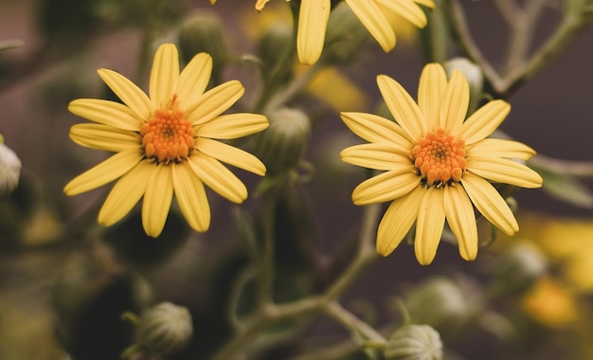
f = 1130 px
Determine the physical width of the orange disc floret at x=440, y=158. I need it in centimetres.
1.1 cm.

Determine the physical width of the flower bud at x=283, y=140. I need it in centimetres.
1.0 cm.

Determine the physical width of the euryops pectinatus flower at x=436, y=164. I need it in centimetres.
4.1 cm.

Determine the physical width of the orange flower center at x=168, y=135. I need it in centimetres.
1.1 cm.

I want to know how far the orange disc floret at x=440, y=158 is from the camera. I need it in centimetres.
22.4 cm.

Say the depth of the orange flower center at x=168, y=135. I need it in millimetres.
224 mm.

